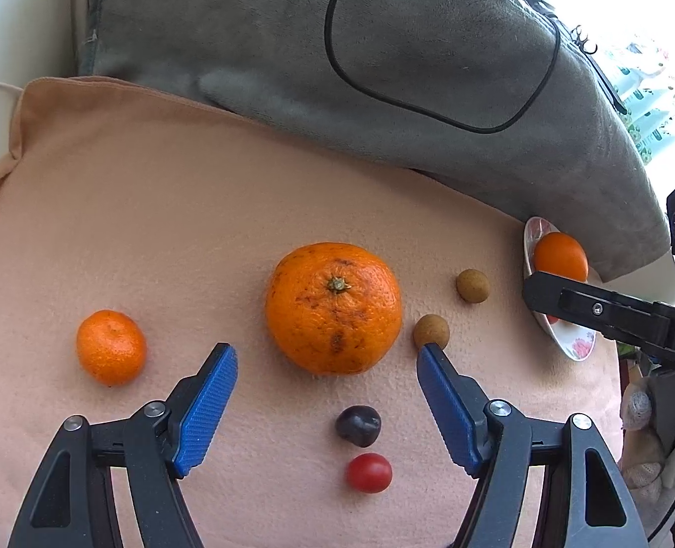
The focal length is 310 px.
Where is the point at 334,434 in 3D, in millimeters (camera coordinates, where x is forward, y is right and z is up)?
(156, -1, -91)

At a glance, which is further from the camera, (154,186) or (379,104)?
(379,104)

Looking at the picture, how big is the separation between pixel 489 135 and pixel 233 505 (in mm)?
296

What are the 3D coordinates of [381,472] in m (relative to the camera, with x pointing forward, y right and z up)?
(0.139, 0.024, -0.107)

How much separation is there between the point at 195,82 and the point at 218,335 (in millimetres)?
188

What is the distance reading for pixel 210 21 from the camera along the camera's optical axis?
14.0 cm

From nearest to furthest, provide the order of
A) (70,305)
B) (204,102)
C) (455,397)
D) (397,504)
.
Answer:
(455,397) < (70,305) < (397,504) < (204,102)

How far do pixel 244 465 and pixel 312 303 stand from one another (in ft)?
0.306

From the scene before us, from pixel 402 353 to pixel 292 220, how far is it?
114mm

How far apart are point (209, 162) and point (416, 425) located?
0.738 feet

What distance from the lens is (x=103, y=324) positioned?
106mm

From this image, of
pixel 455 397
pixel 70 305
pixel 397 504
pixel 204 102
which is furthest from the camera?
pixel 204 102

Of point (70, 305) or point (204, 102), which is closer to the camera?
point (70, 305)

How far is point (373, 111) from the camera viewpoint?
20.5cm

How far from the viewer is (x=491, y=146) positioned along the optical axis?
20.4 cm

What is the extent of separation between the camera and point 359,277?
14.2 centimetres

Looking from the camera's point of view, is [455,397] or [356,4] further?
[356,4]

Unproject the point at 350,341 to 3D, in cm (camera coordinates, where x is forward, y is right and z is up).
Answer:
(13.5, 0.6, -3.0)

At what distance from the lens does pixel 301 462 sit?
0.467 ft

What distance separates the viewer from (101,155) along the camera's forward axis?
0.498 feet

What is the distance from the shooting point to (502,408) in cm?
7.1

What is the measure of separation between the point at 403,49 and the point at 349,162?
0.107 m

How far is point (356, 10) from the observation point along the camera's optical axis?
0.128m
